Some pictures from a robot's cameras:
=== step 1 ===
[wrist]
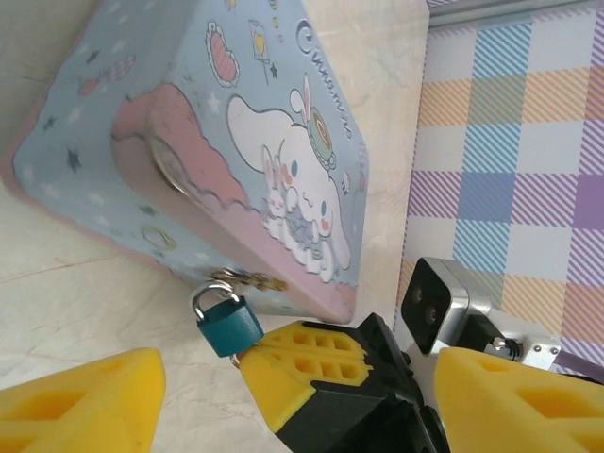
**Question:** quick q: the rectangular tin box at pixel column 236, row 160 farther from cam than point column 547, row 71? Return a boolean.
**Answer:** false

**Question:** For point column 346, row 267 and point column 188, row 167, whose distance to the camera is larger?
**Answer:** Probably point column 346, row 267.

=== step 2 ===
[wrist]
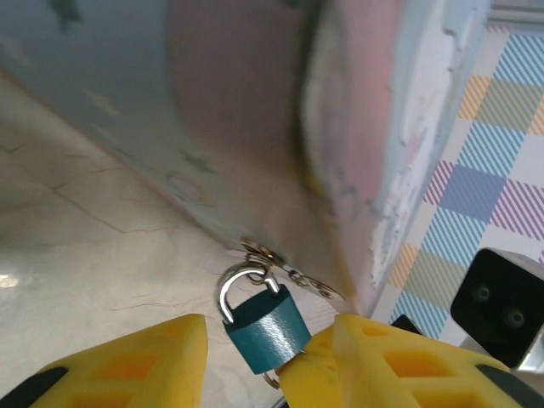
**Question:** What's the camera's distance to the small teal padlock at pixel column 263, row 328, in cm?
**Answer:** Roughly 10.8 centimeters from the viewpoint.

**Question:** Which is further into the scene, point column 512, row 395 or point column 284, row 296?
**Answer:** It's point column 284, row 296.

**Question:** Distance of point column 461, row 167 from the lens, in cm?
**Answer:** Maybe 63.5 centimeters.

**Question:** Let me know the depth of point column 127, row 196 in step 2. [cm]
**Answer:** About 11.2 centimeters from the camera.

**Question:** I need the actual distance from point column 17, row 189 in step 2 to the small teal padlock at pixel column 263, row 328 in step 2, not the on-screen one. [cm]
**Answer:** 8.0 centimeters

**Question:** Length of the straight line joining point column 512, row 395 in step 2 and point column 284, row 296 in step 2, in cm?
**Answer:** It's about 6.8 centimeters.

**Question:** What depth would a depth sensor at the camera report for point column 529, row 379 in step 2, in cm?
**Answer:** Maybe 13.3 centimeters.

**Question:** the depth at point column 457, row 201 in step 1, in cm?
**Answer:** I'd estimate 68.8 centimeters.

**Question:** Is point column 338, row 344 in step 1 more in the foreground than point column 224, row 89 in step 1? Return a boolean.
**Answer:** false

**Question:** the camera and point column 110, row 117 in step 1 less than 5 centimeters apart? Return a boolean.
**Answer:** false

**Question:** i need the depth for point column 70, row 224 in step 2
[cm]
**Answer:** Looks like 9.8 centimeters.

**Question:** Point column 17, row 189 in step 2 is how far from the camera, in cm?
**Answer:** Looks like 8.3 centimeters.

